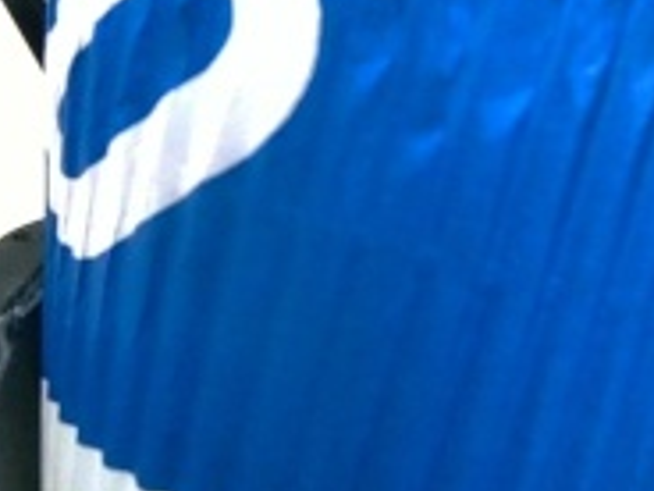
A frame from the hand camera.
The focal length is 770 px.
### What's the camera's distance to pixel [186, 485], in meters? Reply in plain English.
From where the picture was taken, pixel [186, 485] is about 0.054 m away.

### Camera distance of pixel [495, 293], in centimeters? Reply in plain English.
Pixel [495, 293] sits 4.7 cm from the camera.

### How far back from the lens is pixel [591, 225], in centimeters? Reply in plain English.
Pixel [591, 225] has a depth from the camera of 4.6 cm.

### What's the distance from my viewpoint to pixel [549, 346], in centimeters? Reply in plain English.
The z-distance from the camera to pixel [549, 346] is 4.8 cm.

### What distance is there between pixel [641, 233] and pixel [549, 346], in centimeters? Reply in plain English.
The actual distance between pixel [641, 233] and pixel [549, 346] is close to 0.9 cm.

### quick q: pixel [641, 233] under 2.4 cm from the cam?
Nope.

